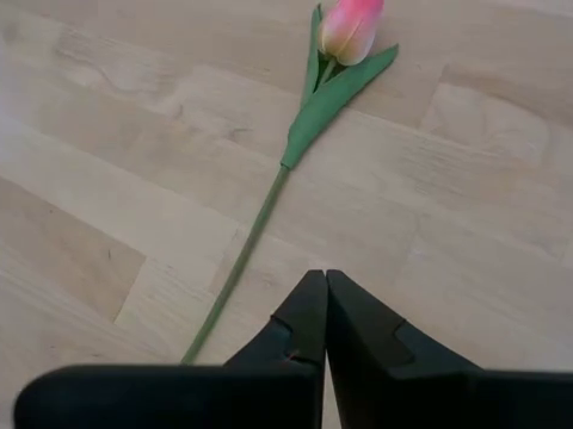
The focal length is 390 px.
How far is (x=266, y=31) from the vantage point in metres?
0.277

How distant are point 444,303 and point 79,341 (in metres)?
0.230

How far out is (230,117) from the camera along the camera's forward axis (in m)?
0.267

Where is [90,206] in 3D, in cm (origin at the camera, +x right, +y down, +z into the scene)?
(-14.2, -0.6, 27.9)

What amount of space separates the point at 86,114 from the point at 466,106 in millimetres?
275

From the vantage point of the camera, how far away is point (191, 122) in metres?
0.275

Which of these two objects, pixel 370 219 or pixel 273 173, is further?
pixel 273 173

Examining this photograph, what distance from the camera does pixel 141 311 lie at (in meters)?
0.247

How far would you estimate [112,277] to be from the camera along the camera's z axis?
0.259 meters

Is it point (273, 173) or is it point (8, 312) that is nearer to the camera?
point (273, 173)

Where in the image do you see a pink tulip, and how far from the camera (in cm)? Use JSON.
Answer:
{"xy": [349, 28], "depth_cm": 22.1}

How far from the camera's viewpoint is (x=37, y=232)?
28.6 centimetres

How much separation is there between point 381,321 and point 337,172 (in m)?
0.170

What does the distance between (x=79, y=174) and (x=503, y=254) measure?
11.37 inches

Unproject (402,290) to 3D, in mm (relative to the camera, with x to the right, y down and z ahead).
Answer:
(63, 41, 209)

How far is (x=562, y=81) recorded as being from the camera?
21.5 cm

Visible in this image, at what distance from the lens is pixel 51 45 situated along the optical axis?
33.4cm
